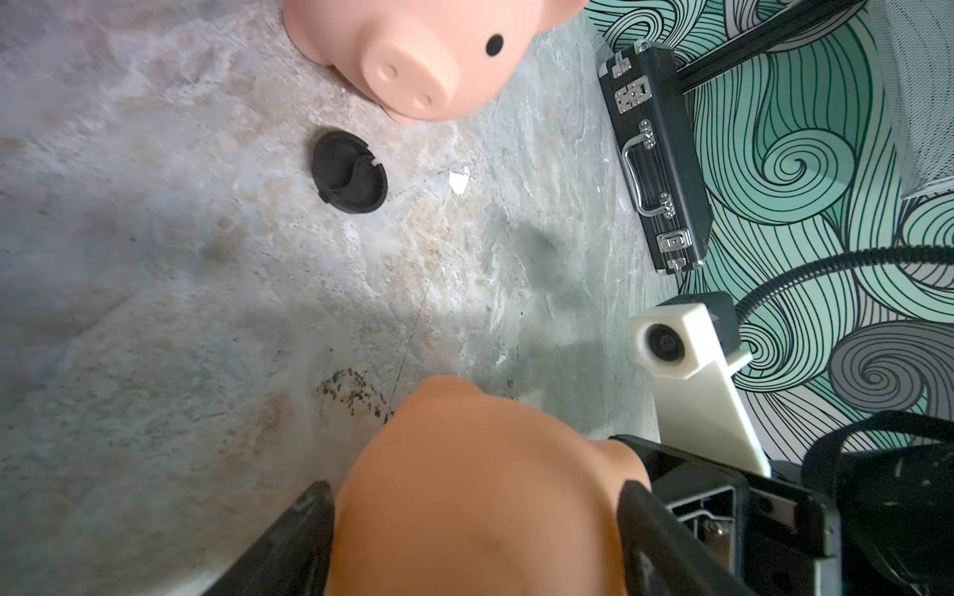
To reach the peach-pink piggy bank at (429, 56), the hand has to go left.
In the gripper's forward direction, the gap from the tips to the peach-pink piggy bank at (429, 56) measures 3.3 inches.
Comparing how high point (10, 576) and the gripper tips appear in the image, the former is lower.
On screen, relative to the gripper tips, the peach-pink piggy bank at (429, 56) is higher.
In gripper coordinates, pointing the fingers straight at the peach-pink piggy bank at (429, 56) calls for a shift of 0.6 inches to the left and 4.3 inches up.
